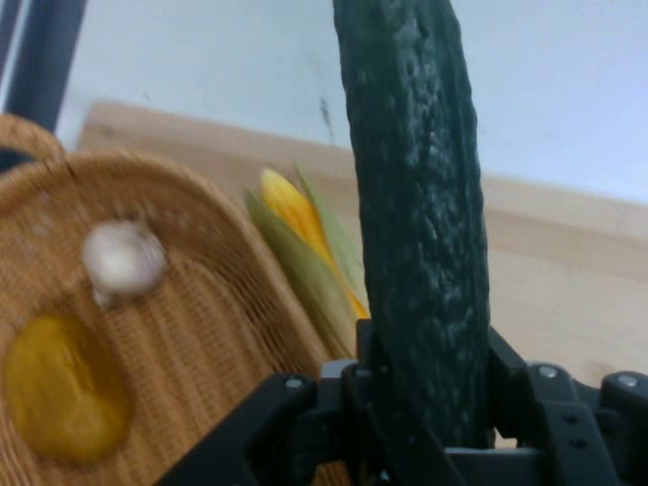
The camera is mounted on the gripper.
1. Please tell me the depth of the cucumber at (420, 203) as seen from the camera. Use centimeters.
14.0
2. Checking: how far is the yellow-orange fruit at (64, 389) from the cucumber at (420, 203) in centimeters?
26.9
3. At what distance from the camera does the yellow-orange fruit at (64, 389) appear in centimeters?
33.5
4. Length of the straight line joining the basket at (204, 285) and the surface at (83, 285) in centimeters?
8.2
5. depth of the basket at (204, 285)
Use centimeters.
38.1
